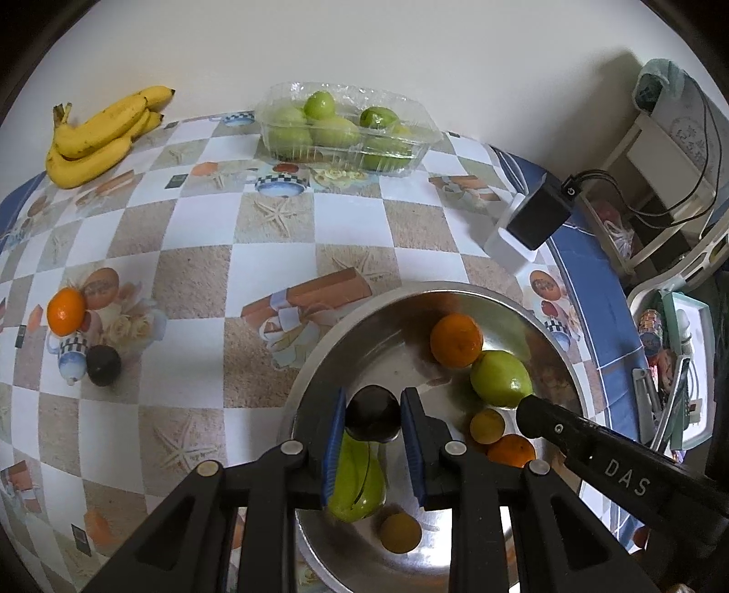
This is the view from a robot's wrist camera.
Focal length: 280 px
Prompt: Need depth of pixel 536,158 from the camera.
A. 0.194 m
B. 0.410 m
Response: B

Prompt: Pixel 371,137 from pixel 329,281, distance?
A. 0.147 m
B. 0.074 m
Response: A

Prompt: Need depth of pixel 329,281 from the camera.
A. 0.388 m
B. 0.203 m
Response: B

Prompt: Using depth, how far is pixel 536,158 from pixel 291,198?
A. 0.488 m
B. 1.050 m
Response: A

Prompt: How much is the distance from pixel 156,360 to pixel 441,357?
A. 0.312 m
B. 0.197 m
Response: B

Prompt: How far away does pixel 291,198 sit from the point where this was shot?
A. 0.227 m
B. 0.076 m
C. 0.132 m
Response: A

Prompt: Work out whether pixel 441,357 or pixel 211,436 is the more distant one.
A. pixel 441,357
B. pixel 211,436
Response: A

